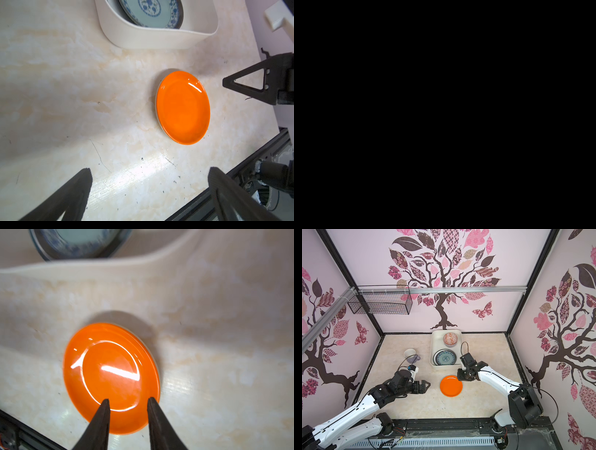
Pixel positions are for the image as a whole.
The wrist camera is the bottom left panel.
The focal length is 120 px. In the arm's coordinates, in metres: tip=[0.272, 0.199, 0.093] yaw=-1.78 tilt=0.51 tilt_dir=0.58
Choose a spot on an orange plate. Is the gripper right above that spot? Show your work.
Orange plate: at (111, 378)
Spot straight below the gripper: (148, 370)
Error right in the picture ≈ -0.059 m
Error up in the picture ≈ -0.025 m
Picture right, in the arm's axes = (cos(yaw), sin(yaw)) = (cos(-1.78), sin(-1.78)) = (-0.208, -0.978)
Picture up, in the arm's axes = (-sin(yaw), cos(yaw)) = (0.978, -0.208)
Move = error right × picture right + error up × picture up = -0.059 × (-0.208, -0.978) + (-0.025) × (0.978, -0.208) = (-0.012, 0.063) m
Target = tip + move = (0.272, 0.199) + (-0.012, 0.063) = (0.260, 0.262) m
Length of the move = √((-0.012)² + 0.063²) = 0.064 m
Lined up (within 0.02 m)? 0.064 ≥ 0.02, so no
